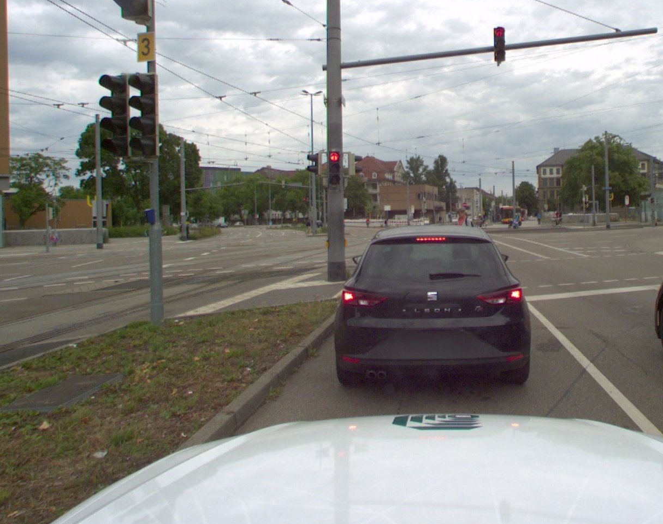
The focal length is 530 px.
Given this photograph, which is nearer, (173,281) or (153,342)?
(153,342)

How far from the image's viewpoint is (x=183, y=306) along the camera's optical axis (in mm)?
10610

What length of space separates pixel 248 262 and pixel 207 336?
15472mm

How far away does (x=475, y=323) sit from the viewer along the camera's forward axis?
13.7 feet

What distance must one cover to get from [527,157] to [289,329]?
103ft

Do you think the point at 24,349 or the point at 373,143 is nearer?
the point at 24,349

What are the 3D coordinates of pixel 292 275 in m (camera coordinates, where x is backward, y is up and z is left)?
(-15.62, -0.35, 0.93)

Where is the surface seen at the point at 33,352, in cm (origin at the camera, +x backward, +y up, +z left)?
(-752, -106, 355)

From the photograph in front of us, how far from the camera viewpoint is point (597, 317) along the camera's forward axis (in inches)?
291

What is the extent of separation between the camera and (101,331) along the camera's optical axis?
844cm

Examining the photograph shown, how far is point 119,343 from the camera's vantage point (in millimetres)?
7262

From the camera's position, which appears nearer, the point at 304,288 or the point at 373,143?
the point at 304,288

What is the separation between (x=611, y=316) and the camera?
7.46m

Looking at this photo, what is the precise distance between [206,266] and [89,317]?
10824 millimetres

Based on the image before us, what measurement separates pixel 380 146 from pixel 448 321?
24441 mm

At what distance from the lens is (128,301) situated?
1220 cm

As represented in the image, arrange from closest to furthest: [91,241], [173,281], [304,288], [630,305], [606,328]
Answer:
[606,328]
[630,305]
[304,288]
[173,281]
[91,241]

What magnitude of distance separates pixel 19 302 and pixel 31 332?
4033 mm

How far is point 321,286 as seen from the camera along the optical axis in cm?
1257

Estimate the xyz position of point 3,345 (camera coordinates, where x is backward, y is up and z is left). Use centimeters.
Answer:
(-819, -105, 424)

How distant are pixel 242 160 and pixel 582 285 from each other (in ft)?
88.1

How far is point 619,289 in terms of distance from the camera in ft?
33.5

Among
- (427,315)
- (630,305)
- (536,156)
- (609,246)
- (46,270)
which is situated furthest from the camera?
(536,156)
